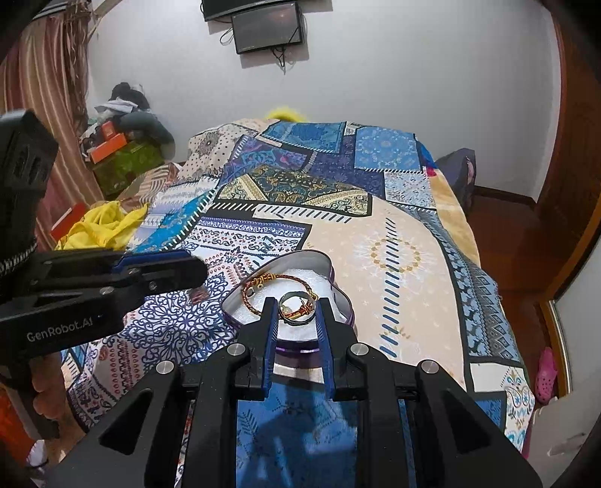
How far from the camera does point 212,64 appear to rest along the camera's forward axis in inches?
42.63

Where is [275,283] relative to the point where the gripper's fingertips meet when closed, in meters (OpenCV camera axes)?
(-0.017, -0.006, 0.075)

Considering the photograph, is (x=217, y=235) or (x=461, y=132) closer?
(x=217, y=235)

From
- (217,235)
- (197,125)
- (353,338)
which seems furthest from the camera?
(197,125)

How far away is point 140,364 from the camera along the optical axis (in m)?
0.160

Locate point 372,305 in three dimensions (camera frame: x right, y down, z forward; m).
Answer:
(0.068, 0.049, 0.185)

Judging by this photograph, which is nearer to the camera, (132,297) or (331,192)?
(132,297)

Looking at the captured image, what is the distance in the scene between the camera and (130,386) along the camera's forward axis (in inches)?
5.53

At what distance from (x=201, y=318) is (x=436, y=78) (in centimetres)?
156.6

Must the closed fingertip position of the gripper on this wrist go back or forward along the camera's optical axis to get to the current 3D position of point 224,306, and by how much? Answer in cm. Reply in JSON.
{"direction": "forward", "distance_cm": 4.5}

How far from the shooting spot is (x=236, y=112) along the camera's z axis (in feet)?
4.325

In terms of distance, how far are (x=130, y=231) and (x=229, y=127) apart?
429mm

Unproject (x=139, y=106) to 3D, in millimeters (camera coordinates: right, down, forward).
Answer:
(-1148, -1069, 1218)

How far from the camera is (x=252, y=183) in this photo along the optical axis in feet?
1.210

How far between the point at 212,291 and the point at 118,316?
0.529 ft

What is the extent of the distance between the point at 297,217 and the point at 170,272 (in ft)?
0.694

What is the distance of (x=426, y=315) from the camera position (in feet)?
0.537

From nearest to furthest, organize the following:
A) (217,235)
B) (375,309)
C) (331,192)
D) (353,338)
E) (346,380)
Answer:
(346,380)
(353,338)
(375,309)
(217,235)
(331,192)

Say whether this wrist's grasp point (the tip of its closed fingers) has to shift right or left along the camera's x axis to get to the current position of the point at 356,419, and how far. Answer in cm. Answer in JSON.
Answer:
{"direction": "right", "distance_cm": 3.8}

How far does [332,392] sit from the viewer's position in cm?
6.6

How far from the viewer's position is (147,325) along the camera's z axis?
0.643ft

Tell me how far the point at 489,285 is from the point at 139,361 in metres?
0.378

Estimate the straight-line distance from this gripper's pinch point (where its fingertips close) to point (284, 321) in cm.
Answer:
3.6

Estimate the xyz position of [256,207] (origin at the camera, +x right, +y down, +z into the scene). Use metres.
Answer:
(-0.052, -0.059, 0.330)

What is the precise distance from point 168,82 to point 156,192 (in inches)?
39.67

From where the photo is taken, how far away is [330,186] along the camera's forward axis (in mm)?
359

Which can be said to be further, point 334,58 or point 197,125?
point 197,125
